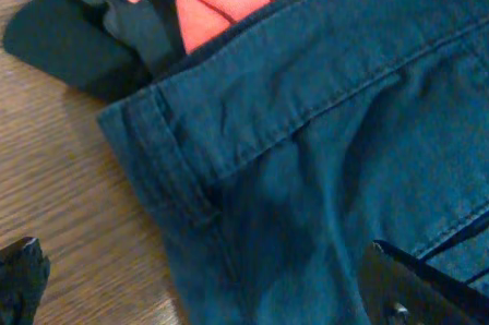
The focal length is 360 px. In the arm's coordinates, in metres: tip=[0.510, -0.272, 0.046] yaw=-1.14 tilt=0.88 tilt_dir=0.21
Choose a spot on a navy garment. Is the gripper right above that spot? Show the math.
Navy garment: at (347, 129)
Where the gripper would land: (174, 265)
Gap right in the picture ≈ 0.049 m
Gap up in the picture ≈ 0.042 m
Picture right, in the arm's axes = (cos(yaw), sin(yaw)) = (cos(-1.14), sin(-1.14)) = (0.418, -0.909)
Picture up, in the arm's axes = (-sin(yaw), cos(yaw)) = (0.909, 0.418)
Move = gap right * picture right + gap up * picture up = 0.049 * (0.418, -0.909) + 0.042 * (0.909, 0.418) = (0.059, -0.027) m
Target = tip + move = (0.510, -0.272) + (0.059, -0.027) = (0.569, -0.299) m
Distance to move = sqrt(0.059^2 + (-0.027)^2) = 0.065 m
Lined up (within 0.02 m)? 0.065 >= 0.02, so no
